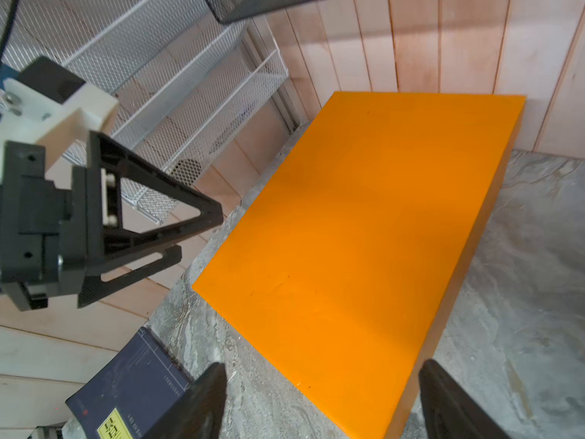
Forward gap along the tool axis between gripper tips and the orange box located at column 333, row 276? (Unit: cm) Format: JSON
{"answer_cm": 13.9}
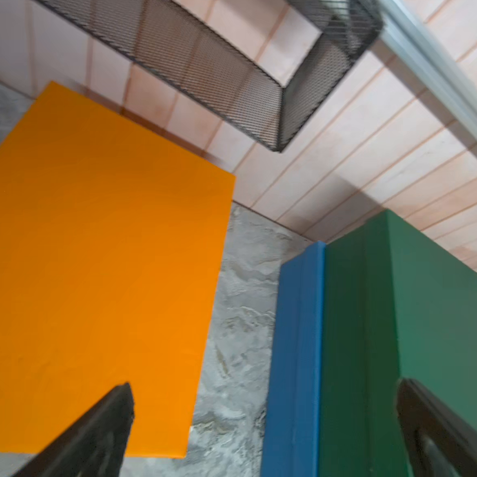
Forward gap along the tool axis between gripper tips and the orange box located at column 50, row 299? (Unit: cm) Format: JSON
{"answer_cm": 13.4}
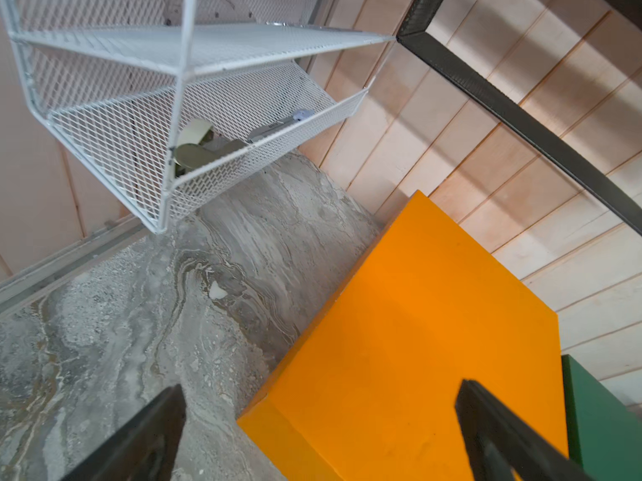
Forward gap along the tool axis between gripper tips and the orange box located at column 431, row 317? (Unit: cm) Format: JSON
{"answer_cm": 14.7}
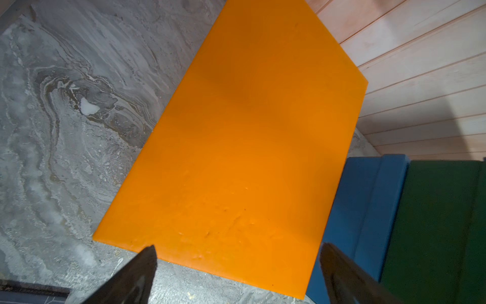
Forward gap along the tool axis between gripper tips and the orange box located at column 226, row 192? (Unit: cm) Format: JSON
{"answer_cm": 7.8}
